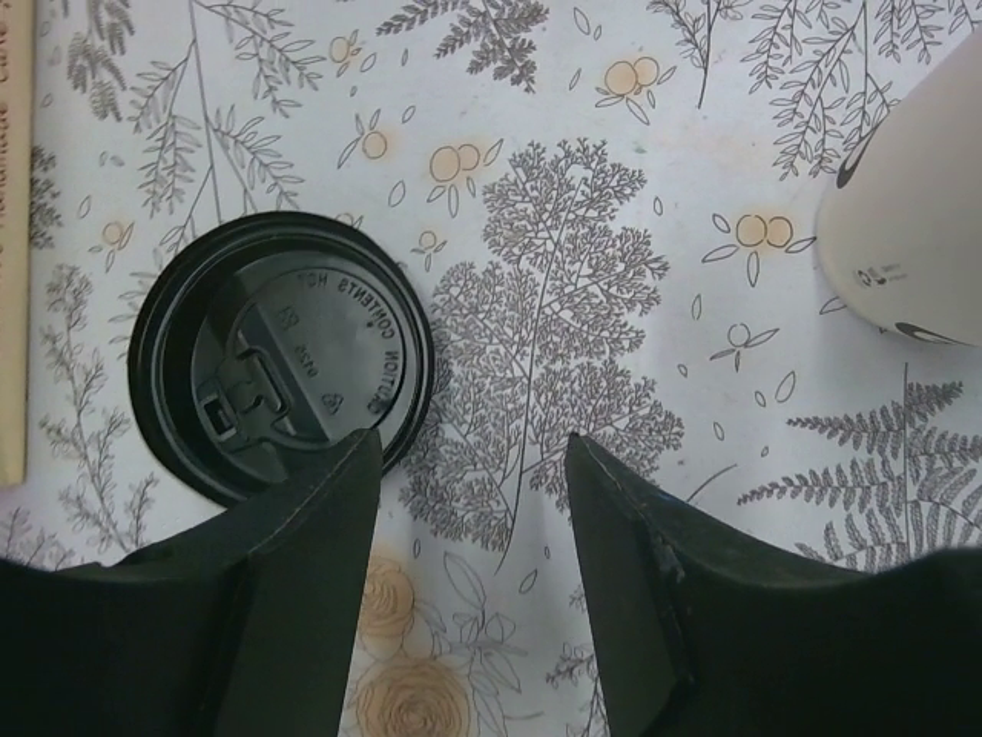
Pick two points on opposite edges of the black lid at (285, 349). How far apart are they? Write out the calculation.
True span ~ 9.2 cm
Endpoints: (131, 384), (426, 318)
Span in the image = sqrt((426 - 131)**2 + (384 - 318)**2) = 302 px
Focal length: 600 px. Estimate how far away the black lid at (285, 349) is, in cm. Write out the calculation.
Distance from the camera = focal length * true span / span in the image = 600 * 9.2 / 302 = 18.3 cm
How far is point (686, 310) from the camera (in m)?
0.183
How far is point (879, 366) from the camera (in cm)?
17.6
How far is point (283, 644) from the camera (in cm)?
7.6
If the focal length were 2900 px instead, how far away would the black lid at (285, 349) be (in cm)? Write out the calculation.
Distance from the camera = focal length * true span / span in the image = 2900 * 9.2 / 302 = 88.3 cm
